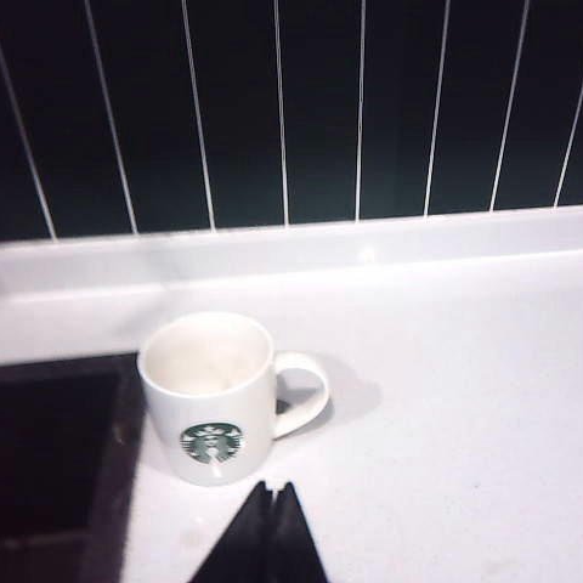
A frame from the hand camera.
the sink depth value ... 43.4 cm
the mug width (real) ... 9.6 cm
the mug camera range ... 33.1 cm
